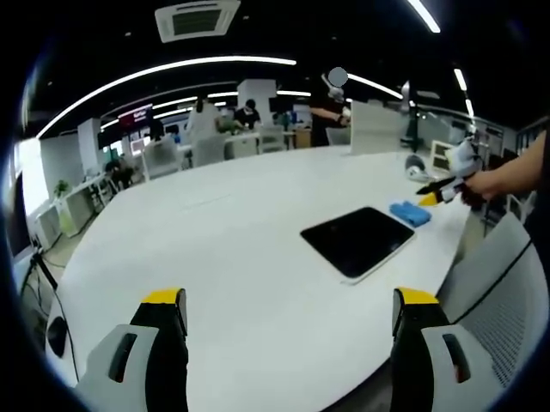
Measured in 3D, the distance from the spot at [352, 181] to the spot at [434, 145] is 71.3 centimetres.
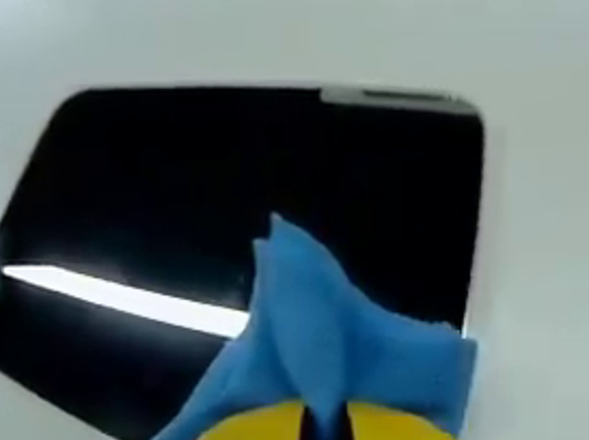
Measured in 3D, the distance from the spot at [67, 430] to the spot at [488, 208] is 18.4 centimetres.
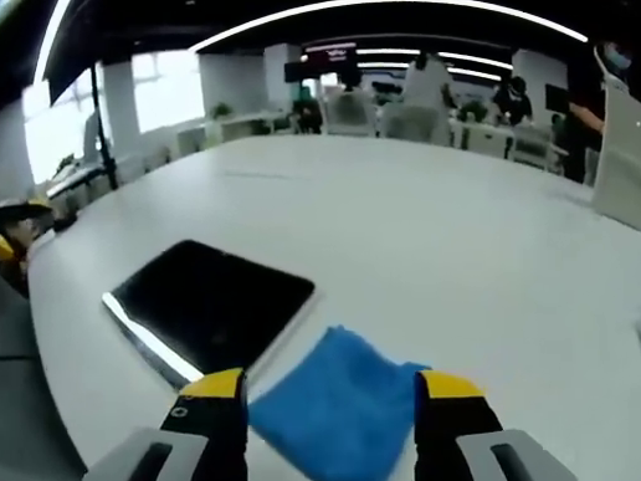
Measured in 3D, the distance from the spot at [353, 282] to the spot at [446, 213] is 23.2 centimetres.
